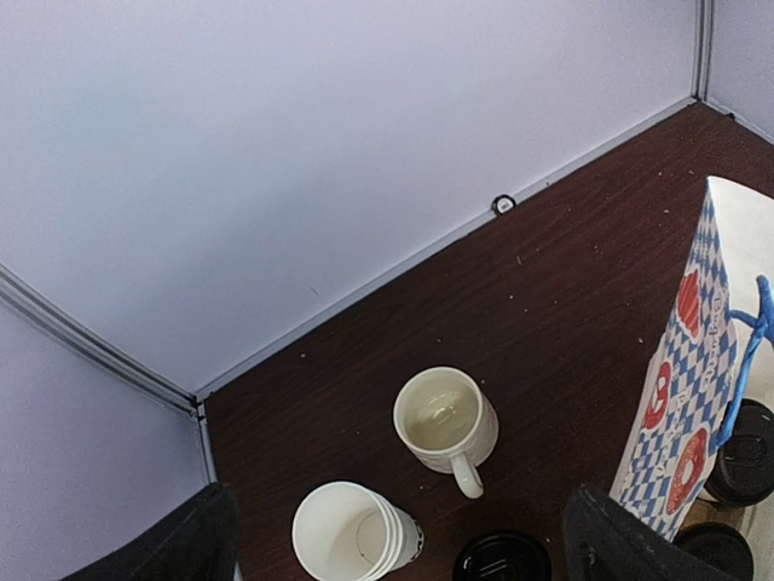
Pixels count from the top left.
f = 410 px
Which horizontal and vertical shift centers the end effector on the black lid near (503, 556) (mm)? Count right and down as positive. 96, 259
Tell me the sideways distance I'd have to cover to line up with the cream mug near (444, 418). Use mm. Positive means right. 49
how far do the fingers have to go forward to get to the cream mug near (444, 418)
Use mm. 294
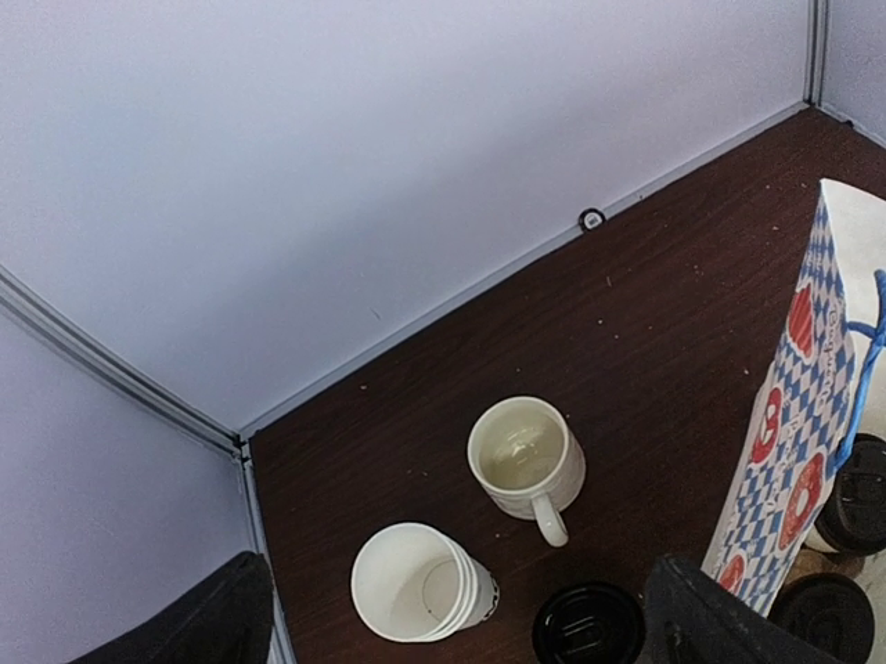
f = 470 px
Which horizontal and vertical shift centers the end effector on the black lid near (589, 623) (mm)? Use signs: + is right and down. 106, 251
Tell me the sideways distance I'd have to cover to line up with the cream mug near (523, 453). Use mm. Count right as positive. 64
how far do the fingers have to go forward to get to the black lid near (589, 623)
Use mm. 139
